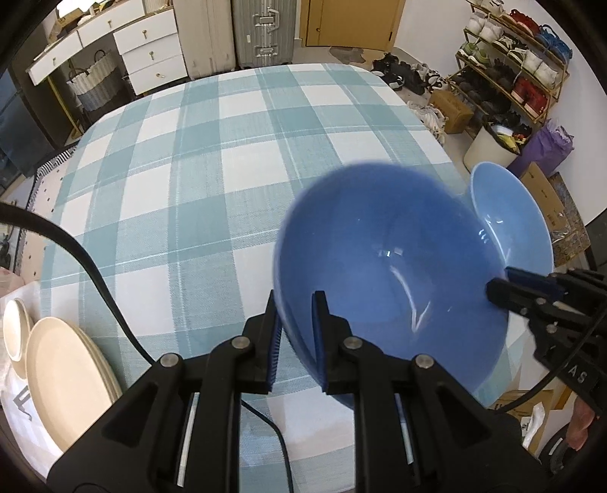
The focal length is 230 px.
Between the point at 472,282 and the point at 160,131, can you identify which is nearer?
the point at 472,282

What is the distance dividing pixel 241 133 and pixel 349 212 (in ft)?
0.916

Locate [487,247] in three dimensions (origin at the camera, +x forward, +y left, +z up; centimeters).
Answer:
(15.6, -16.9, -0.8)

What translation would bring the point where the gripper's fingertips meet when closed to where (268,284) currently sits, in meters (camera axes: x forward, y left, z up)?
(0.130, 0.033, -0.018)

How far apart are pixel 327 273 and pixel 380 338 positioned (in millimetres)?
73

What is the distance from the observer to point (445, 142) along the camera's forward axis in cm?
122.5

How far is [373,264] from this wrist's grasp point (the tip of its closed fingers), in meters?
0.095

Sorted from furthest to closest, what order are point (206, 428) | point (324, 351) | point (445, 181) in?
point (445, 181)
point (324, 351)
point (206, 428)

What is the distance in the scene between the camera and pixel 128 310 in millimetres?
230

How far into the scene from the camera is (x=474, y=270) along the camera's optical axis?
6.43 inches

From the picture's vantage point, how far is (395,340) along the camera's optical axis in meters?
0.172

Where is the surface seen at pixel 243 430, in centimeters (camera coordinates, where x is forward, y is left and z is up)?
(18.4, 5.9, -20.9)

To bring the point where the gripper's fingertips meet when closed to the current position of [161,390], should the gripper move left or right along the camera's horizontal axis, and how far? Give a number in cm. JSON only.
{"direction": "left", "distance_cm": 4.2}

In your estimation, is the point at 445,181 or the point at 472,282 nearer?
the point at 472,282

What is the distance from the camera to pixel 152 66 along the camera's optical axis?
3.337 feet

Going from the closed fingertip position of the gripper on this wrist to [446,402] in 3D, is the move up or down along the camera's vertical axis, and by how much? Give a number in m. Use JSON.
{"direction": "down", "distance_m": 0.019}

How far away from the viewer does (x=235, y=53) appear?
1.187 metres

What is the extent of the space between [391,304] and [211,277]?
198 millimetres

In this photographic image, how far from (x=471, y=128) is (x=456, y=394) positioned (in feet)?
6.810

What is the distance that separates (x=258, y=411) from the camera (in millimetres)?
197

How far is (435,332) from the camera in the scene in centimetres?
16.7

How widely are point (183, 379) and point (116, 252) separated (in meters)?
0.298

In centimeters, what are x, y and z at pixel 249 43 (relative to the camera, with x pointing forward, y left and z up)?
(113.5, 32.4, 132.0)

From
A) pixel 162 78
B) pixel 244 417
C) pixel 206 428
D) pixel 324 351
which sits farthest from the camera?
pixel 162 78

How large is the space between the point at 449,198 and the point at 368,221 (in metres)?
0.082

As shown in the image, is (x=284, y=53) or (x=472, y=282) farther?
(x=284, y=53)

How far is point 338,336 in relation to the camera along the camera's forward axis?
0.085 m
